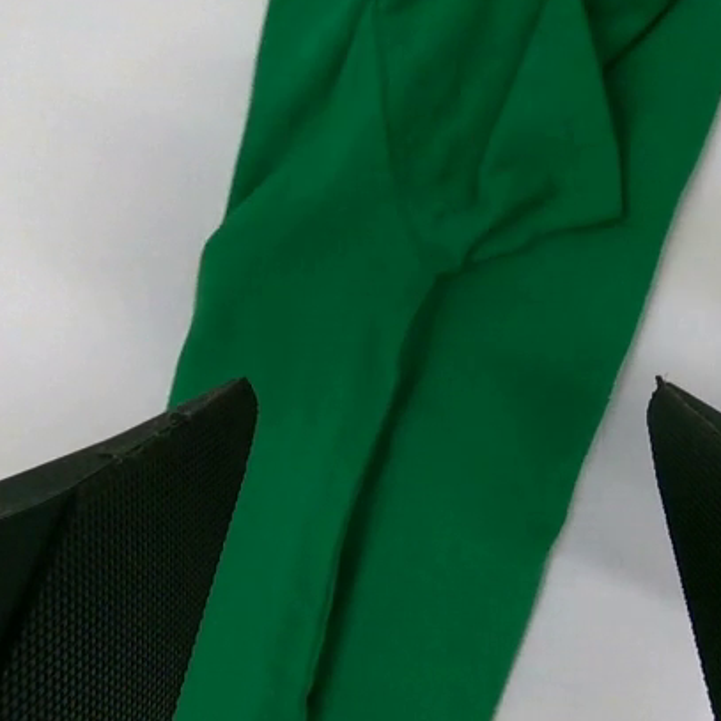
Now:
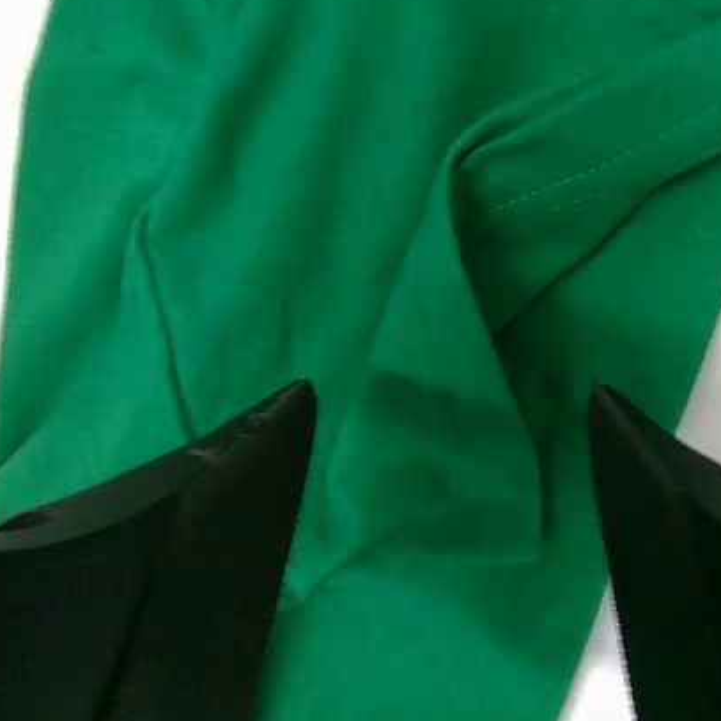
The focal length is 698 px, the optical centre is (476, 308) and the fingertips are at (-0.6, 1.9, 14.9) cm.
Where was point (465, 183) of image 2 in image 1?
out of view
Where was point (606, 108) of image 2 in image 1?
out of view
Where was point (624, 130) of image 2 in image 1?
out of view
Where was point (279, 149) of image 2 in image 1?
out of view
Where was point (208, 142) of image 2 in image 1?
out of view
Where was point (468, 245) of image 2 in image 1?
[586, 2]
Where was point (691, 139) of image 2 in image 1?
out of view
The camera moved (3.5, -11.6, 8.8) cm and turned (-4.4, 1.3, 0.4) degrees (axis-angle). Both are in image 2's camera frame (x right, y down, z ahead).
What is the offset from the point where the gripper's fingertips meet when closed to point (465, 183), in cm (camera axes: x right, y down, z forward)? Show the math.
Match in image 1: out of view, so can't triangulate
Depth ≈ 14.3 cm
Right of the camera = (x - centre x) · depth / focal length = (465 - 476) · 14.3 / 698 = -0.2 cm
Down from the camera = (y - centre y) · depth / focal length = (183 - 308) · 14.3 / 698 = -2.6 cm
Offset = (right, down, depth) - fingertips = (-0.2, -2.6, 14.3) - (-0.6, 1.9, 14.9) = (0.4, -4.5, -0.6) cm
Is that point where the fingertips would close? no
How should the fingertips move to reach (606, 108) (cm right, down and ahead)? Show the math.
Match in image 1: out of view, so can't triangulate
Depth ≈ 13.6 cm
Right of the camera = (x - centre x) · depth / focal length = (606 - 476) · 13.6 / 698 = 2.5 cm
Down from the camera = (y - centre y) · depth / focal length = (108 - 308) · 13.6 / 698 = -3.9 cm
Offset = (right, down, depth) - fingertips = (2.5, -3.9, 13.6) - (-0.6, 1.9, 14.9) = (3.1, -5.8, -1.3) cm
Is that point where the fingertips would close? no
